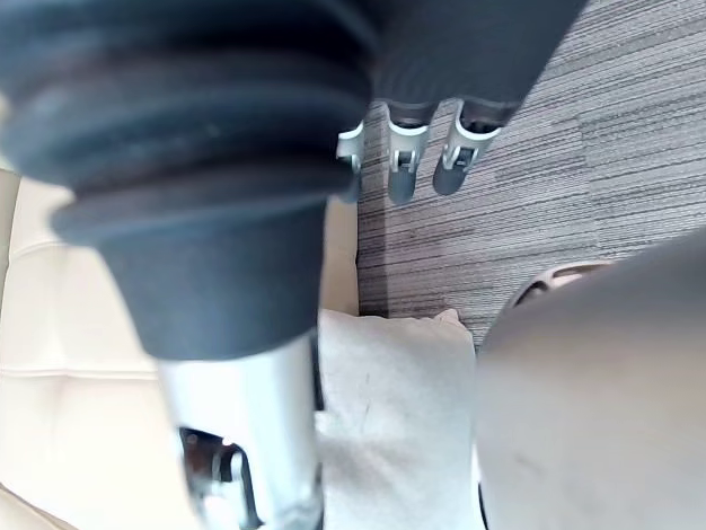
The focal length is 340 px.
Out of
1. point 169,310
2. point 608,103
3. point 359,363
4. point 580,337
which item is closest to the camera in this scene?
point 169,310

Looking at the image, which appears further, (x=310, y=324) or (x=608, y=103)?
(x=608, y=103)

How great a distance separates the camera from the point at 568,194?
534 mm

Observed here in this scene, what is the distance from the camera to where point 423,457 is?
0.344m

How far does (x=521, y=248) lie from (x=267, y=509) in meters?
0.564

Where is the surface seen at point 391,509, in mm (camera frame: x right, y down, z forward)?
(36, 226, 304)

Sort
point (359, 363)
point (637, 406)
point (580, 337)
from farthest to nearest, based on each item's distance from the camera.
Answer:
point (359, 363)
point (580, 337)
point (637, 406)

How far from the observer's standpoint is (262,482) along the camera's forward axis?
0.238ft

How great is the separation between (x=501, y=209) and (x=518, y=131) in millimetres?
138

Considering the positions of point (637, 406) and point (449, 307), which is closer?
point (637, 406)

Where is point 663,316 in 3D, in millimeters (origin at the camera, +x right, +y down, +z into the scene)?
(100, 17, 109)

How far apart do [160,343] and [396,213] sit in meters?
0.621

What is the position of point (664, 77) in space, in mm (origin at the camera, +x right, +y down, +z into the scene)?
(461, -278, 505)

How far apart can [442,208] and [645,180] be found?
289 millimetres

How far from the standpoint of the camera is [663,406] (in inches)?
3.96

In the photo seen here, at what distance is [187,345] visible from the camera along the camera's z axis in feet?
0.217

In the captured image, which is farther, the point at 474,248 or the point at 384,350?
the point at 474,248

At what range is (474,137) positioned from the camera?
0.131m

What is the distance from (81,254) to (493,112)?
0.544 meters

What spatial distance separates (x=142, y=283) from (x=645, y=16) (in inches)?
30.96

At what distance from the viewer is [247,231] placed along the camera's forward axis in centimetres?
5.9

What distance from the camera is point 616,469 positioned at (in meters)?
0.107

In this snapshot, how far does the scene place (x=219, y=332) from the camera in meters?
0.065
